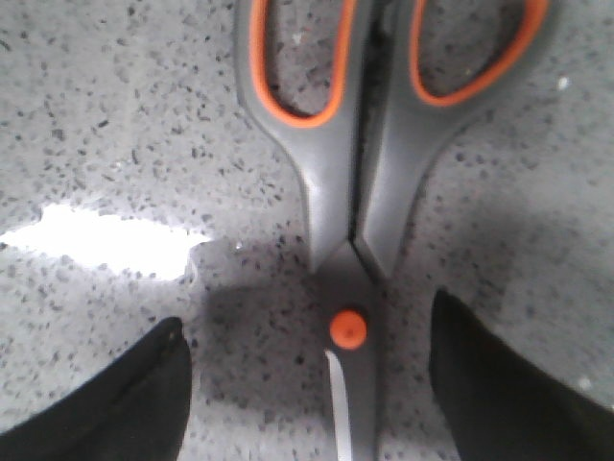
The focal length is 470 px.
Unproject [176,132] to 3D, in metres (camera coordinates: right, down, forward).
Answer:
(-0.035, -0.024, 0.129)

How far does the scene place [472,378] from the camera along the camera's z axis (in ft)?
0.303

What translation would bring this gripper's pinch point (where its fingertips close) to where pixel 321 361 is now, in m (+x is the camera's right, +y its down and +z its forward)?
(0.002, 0.009, 0.020)

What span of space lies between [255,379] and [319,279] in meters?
0.036

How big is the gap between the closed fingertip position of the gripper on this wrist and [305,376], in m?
0.024

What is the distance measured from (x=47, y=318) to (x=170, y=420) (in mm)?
57

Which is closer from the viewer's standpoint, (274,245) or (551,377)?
(551,377)

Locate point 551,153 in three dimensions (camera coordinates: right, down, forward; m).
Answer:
(0.068, -0.018, 0.131)

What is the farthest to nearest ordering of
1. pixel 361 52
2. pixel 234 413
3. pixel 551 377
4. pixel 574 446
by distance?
1. pixel 234 413
2. pixel 361 52
3. pixel 551 377
4. pixel 574 446

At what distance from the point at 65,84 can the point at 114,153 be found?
0.86 inches

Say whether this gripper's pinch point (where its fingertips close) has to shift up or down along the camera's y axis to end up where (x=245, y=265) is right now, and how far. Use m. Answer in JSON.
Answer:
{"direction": "up", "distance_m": 0.019}

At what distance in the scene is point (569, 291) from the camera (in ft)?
0.444

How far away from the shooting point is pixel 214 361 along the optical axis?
0.136 metres

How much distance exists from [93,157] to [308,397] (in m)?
0.090

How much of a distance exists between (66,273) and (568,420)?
12.3cm

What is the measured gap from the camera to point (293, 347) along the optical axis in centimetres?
13.6

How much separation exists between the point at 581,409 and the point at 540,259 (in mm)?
69

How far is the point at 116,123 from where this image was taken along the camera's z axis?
5.05 inches

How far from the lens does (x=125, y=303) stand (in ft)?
0.439

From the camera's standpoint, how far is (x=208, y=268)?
13.3 centimetres

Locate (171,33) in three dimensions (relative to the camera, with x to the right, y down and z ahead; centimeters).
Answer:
(-3.5, -4.9, 12.6)

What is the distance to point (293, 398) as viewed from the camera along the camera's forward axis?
0.452 ft

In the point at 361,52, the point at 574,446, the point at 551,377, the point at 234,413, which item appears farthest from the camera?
the point at 234,413

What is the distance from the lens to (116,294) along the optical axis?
0.134 meters

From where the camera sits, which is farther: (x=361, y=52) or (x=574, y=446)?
(x=361, y=52)

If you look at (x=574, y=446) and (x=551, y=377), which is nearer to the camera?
(x=574, y=446)

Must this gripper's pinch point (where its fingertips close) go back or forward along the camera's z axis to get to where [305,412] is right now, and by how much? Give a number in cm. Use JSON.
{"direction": "forward", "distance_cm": 2.2}
